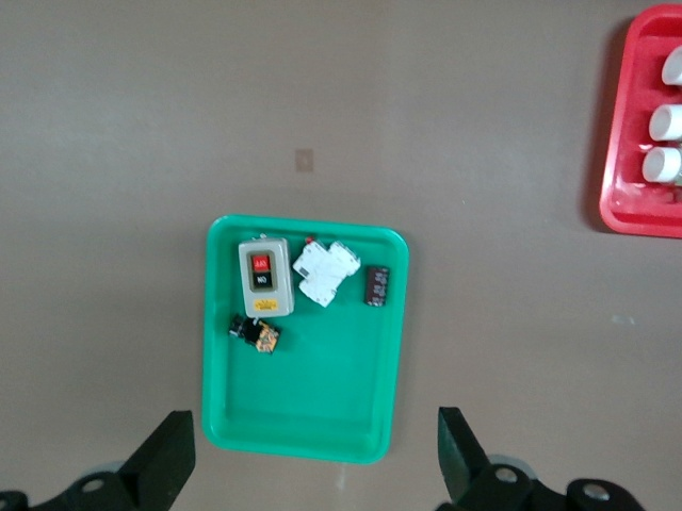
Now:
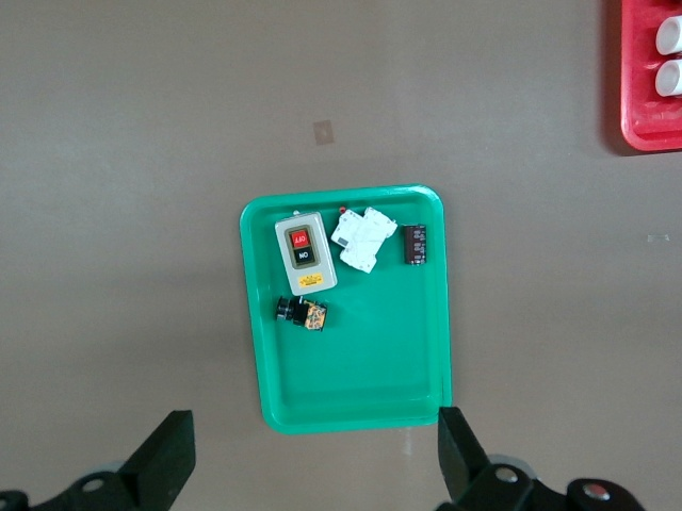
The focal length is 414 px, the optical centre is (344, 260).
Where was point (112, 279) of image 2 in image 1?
[78, 268]
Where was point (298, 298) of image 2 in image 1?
[253, 319]
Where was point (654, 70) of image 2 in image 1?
[644, 153]
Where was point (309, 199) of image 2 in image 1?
[278, 224]
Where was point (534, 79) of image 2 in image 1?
[522, 141]
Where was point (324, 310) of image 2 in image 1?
[277, 334]
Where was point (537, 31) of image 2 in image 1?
[532, 95]
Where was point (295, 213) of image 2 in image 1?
[262, 236]
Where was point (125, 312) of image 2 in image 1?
[86, 302]
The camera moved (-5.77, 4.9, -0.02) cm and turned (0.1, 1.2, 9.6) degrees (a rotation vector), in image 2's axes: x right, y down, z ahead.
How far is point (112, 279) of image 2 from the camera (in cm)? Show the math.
In image 1: (78, 268)
Lens distortion: small
Corrected for the turn = (78, 268) rotated by (-0.1, -1.2, -9.6) degrees = (71, 314)
Disparity in x = 71 − 112 = -41 px
Pixels from centre = 71 − 344 = -273 px
Depth = (focal length × move right − pixels from centre × move ahead) / disparity = (414 × (-5.77) − (-273) × (-0.02)) / (-41) = (-2388.78 − 5.46) / (-41) = -2394.24 / (-41) = 58.4 cm
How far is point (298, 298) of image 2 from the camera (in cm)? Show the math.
In image 1: (253, 319)
Lens distortion: small
Corrected for the turn = (253, 319) rotated by (-0.1, -1.2, -9.6) degrees = (255, 335)
Disparity in x = 255 − 298 = -43 px
Pixels from centre = 255 − 344 = -89 px
Depth = (focal length × move right − pixels from centre × move ahead) / disparity = (414 × (-5.77) − (-89) × (-0.02)) / (-43) = (-2388.78 − 1.78) / (-43) = -2390.56 / (-43) = 55.6 cm
